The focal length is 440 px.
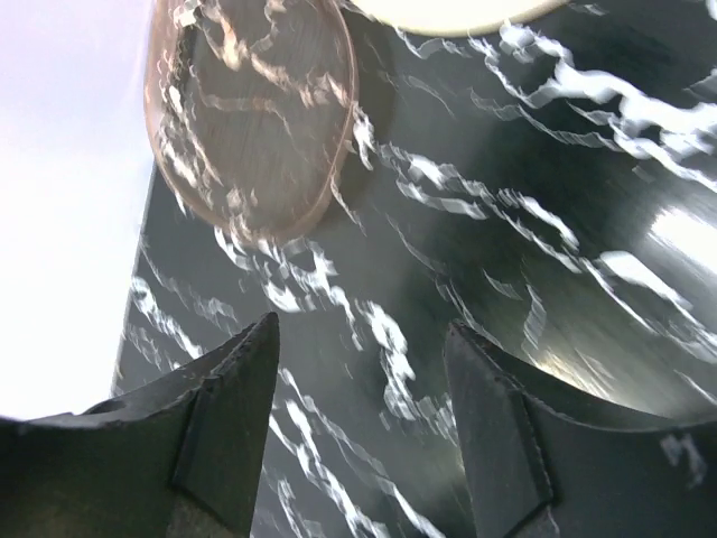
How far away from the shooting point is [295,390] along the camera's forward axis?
0.981 ft

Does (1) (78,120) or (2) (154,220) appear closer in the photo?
(1) (78,120)

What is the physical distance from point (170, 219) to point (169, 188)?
22 millimetres

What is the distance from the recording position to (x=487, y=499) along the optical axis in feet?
0.321

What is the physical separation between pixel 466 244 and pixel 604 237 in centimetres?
5.9

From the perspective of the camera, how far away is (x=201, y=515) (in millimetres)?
81

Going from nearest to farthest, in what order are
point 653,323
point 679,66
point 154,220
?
point 679,66 < point 653,323 < point 154,220

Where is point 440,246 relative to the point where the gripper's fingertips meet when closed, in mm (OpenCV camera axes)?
(40, -33, 69)

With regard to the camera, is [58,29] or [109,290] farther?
[109,290]

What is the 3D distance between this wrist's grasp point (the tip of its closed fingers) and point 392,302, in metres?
0.094

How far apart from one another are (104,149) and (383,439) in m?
0.256

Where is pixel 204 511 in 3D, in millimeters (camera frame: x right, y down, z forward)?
(-30, 45, 82)

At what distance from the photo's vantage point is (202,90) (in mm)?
270

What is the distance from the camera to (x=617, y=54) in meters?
0.163

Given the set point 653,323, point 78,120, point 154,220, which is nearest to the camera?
point 653,323

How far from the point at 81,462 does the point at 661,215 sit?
0.195 metres

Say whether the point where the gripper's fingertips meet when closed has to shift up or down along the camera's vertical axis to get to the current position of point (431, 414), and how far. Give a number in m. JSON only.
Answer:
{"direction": "down", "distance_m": 0.060}

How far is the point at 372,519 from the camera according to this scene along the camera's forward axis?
29.5cm

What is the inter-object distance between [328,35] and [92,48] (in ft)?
0.435

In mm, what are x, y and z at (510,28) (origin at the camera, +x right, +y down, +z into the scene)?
(60, -100, 178)

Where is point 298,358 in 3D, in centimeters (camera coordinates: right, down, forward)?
(-4.2, 5.6, 29.0)

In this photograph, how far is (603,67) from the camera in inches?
6.53

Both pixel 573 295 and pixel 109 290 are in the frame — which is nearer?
pixel 573 295

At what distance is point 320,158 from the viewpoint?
240 millimetres

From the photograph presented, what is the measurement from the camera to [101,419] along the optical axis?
0.218 ft

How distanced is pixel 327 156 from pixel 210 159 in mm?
92

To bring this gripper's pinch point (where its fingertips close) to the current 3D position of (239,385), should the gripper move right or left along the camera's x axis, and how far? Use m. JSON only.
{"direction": "left", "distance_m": 0.027}
